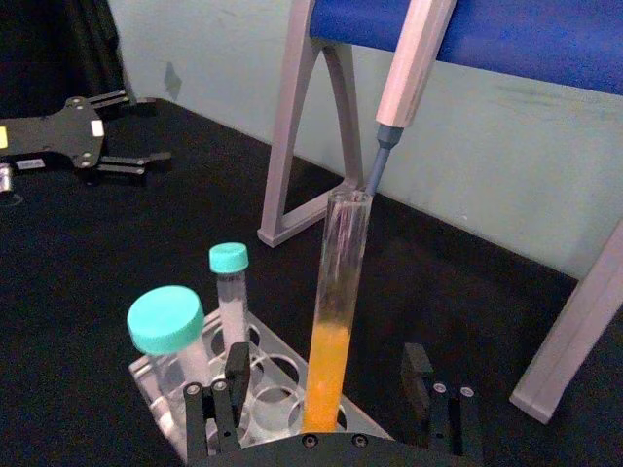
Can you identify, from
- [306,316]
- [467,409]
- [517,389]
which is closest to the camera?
[467,409]

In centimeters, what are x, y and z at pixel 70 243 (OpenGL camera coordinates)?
(-26.3, -1.1, -41.9)

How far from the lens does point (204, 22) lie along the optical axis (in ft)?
2.020

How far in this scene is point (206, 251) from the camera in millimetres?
409

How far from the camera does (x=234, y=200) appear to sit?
1.615 feet

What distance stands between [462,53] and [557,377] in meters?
0.219

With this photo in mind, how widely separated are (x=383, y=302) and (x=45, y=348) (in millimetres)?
287

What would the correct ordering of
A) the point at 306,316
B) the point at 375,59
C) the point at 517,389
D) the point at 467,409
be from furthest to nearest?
the point at 375,59
the point at 306,316
the point at 517,389
the point at 467,409

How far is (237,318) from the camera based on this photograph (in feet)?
0.750

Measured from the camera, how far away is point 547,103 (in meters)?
0.332

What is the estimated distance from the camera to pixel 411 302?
0.354 m

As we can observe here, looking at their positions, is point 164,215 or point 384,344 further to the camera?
point 164,215

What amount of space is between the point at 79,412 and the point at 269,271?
0.627ft

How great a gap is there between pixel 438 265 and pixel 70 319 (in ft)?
1.148

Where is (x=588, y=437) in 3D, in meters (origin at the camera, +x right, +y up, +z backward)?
(0.188, -0.137, -0.255)

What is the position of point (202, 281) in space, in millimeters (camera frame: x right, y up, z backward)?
(-103, -47, -372)

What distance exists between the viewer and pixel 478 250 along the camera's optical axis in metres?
0.412

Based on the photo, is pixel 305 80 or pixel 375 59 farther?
pixel 375 59

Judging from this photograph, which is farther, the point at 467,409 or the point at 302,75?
the point at 302,75

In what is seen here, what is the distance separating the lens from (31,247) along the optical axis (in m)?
0.412

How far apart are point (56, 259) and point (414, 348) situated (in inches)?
15.41

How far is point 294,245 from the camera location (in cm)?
42.1

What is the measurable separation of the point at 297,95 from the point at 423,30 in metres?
0.139
